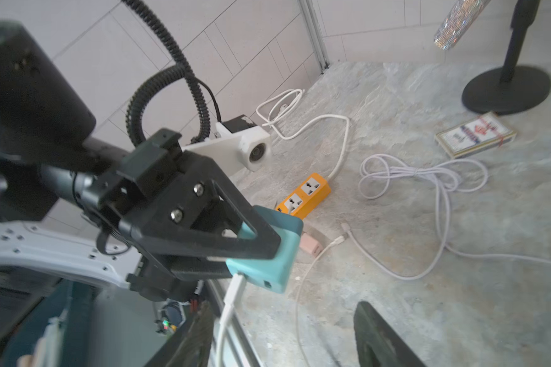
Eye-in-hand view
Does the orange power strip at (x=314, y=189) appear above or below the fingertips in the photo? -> above
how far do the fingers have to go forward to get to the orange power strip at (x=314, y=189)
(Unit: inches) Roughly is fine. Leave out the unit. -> 13
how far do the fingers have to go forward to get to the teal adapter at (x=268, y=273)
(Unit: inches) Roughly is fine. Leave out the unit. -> 1
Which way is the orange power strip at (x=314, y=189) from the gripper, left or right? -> right
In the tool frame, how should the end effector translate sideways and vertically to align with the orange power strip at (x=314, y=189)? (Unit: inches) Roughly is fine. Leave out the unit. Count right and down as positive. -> (2, 4)
